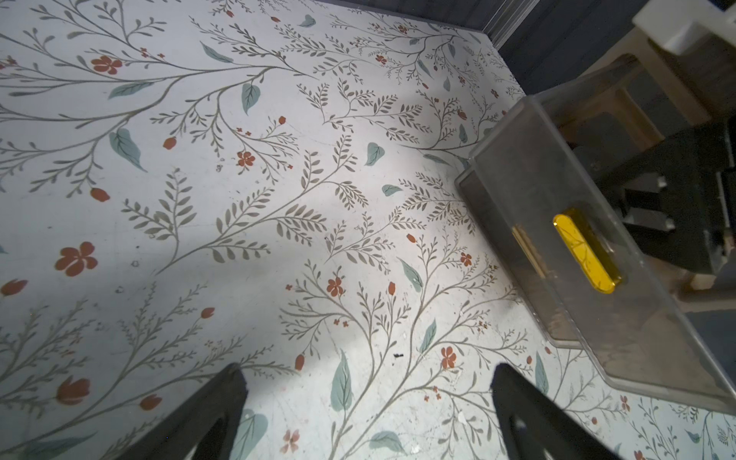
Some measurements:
Of the two, point (360, 185) and point (64, 337), the farther is point (360, 185).
Relative to the camera, point (399, 397) sits at a depth of 179 millimetres.
Point (345, 380) appears at a camera distance of 169 millimetres.
Going straight from point (399, 397) to point (306, 316) covers 84 millimetres.
Of point (469, 242) and point (391, 300), the one in front from the camera's view is point (391, 300).
